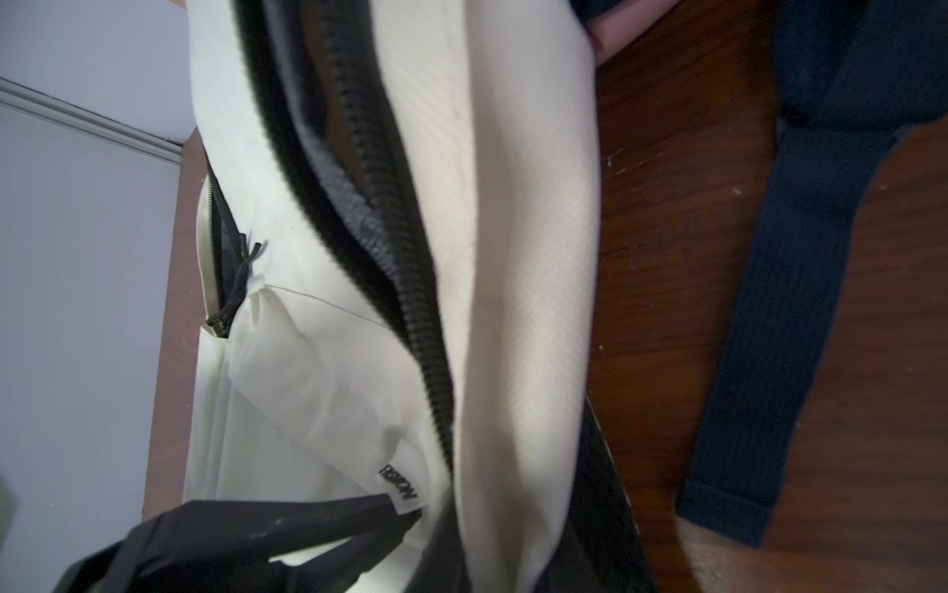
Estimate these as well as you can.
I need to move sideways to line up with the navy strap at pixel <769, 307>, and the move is 9.5 cm right.
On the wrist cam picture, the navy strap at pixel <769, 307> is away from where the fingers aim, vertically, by 3.5 cm up.
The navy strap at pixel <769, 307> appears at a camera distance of 10.9 cm.
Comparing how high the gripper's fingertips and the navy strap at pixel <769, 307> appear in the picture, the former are lower.
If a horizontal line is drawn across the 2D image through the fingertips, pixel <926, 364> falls above it.
